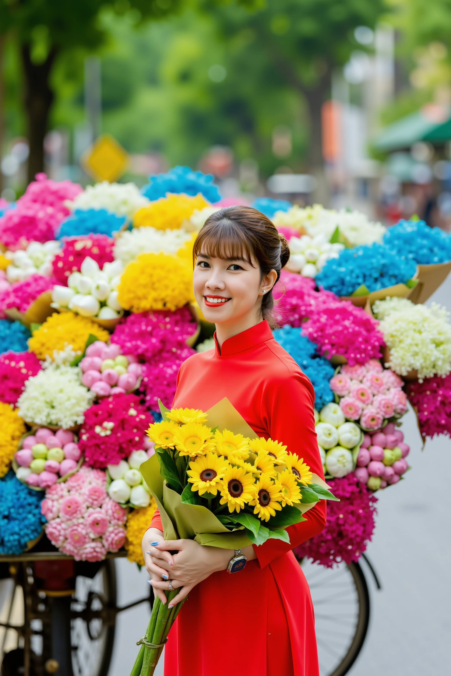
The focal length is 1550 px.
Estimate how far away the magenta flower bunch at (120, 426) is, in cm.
555.9
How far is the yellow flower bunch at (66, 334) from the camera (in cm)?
602.3
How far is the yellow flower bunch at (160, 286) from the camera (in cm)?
602.0
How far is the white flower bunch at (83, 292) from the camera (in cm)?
620.3
